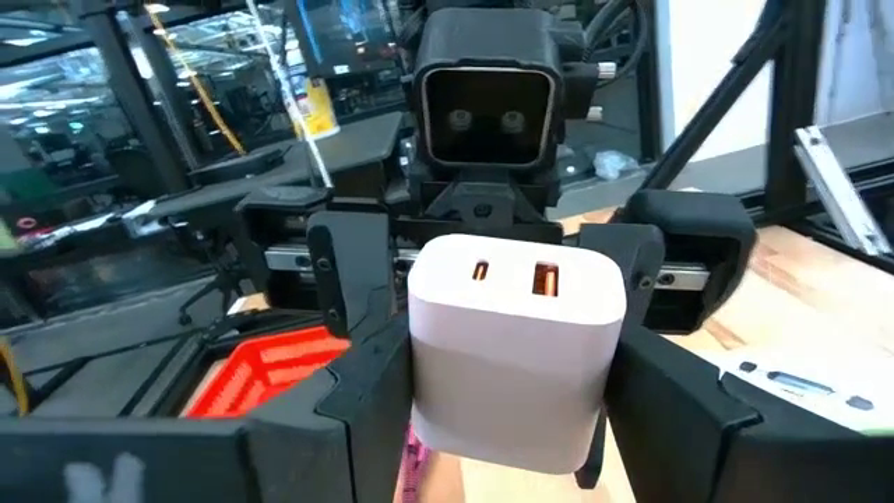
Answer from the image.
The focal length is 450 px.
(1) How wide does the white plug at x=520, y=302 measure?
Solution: approx. 3.9 centimeters
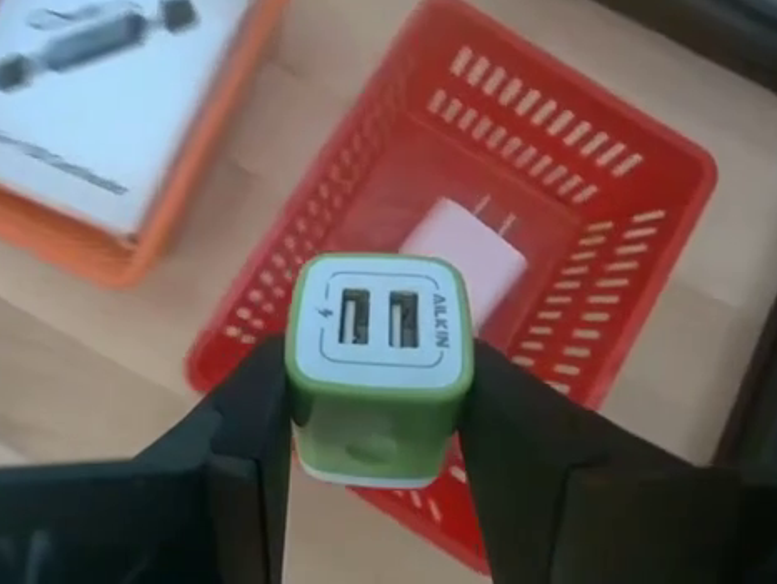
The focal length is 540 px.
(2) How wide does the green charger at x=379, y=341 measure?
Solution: approx. 3.0 centimeters
